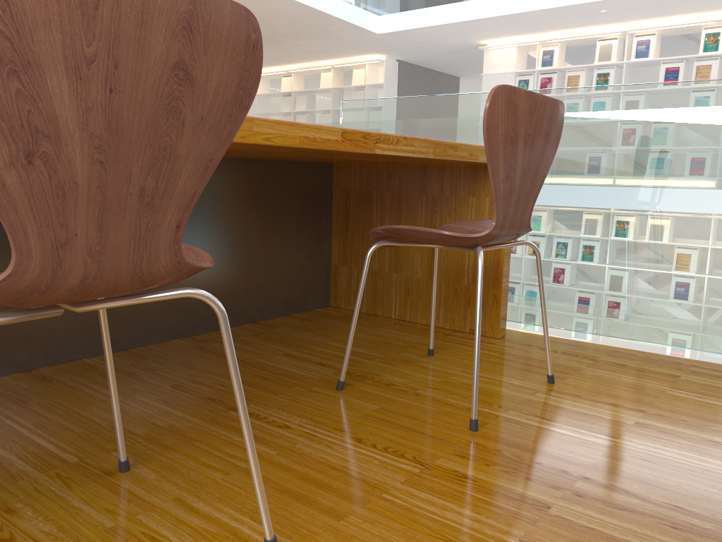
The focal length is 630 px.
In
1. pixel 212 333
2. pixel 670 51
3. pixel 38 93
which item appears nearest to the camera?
pixel 38 93

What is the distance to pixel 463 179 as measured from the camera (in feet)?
6.72

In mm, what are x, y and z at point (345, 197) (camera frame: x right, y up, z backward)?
(-60, 276, -2368)

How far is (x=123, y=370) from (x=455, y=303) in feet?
3.51

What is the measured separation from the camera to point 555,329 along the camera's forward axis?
23.1 ft

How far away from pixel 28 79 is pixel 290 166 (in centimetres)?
168

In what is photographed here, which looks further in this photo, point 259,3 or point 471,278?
point 259,3

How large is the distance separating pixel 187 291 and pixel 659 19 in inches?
300

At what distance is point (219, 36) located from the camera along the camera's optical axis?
2.24ft

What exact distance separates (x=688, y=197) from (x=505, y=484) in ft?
3.83

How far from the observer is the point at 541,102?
134 centimetres

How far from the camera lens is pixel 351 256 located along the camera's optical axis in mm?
2376

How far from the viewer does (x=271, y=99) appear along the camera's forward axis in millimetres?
13225

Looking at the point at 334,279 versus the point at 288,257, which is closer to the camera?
the point at 288,257

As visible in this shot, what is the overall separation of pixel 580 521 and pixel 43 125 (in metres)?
0.88

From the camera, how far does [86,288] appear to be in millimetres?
643

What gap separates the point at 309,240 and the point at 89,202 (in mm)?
1721

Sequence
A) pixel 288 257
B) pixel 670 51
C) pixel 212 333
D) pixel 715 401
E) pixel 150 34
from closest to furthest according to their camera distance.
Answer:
pixel 150 34, pixel 715 401, pixel 212 333, pixel 288 257, pixel 670 51

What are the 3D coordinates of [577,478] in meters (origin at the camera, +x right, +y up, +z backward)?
(0.37, -0.36, -1.08)

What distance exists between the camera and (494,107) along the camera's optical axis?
1.21m

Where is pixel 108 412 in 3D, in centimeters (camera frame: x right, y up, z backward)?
(-53, -30, -132)

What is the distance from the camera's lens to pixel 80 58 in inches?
22.2
